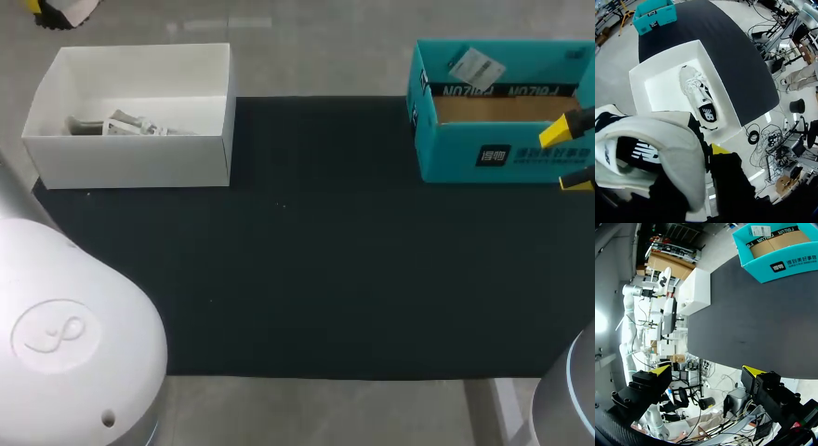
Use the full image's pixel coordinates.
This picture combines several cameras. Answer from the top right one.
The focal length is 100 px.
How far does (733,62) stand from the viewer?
46.5 centimetres

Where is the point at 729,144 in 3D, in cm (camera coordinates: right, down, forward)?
(31.1, 44.4, 123.8)

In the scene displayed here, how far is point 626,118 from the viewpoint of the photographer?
75 mm

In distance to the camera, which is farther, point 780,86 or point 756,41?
point 780,86

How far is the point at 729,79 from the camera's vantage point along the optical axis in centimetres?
45.8

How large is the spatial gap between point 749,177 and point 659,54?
73.11 inches

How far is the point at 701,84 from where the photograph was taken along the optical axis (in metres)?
0.367

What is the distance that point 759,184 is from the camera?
126.5 cm

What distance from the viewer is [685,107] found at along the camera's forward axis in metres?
0.430

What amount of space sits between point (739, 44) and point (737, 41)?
0.080 feet

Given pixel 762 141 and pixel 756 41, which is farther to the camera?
pixel 762 141

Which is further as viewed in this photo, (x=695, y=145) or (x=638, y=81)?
(x=638, y=81)

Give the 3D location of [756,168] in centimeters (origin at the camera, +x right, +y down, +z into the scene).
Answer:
(83.3, 93.6, 126.1)

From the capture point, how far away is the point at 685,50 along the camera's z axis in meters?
0.341

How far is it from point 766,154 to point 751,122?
0.651m

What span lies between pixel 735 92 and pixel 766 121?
1.164 meters

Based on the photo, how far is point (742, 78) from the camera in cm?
46.5
